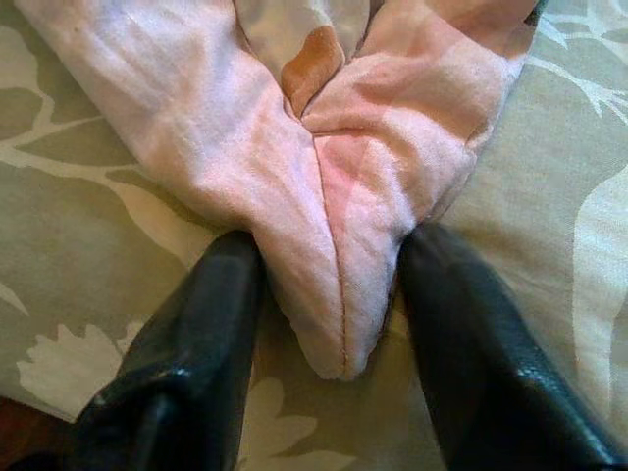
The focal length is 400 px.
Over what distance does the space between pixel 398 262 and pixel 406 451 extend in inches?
1.78

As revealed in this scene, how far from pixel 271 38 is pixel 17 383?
11.5cm

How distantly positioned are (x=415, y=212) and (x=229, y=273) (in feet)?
0.152

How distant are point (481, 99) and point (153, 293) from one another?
0.316 ft

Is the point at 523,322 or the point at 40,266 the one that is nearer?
the point at 523,322

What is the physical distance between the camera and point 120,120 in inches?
3.87

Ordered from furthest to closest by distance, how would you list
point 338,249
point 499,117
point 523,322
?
point 499,117, point 338,249, point 523,322

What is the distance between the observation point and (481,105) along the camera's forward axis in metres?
0.100

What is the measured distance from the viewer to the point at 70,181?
0.323 ft

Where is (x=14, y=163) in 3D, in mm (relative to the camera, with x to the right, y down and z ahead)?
(-75, -17, 100)

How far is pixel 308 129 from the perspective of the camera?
0.095 meters

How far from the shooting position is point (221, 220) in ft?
0.319

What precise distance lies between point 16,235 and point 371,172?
91 millimetres

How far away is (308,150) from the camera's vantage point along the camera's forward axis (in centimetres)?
9.7

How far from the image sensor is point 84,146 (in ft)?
0.321

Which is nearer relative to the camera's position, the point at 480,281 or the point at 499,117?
the point at 480,281

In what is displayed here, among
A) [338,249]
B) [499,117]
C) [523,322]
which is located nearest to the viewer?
[523,322]

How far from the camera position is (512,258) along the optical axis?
3.84 inches

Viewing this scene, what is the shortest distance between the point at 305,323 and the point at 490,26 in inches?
3.58

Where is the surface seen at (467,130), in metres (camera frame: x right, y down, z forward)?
(0.040, -0.025, 0.100)

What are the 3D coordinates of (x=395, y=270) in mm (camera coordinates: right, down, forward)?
(21, 10, 98)

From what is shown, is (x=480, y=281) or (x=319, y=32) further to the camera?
(x=319, y=32)

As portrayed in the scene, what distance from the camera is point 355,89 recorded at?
0.316ft
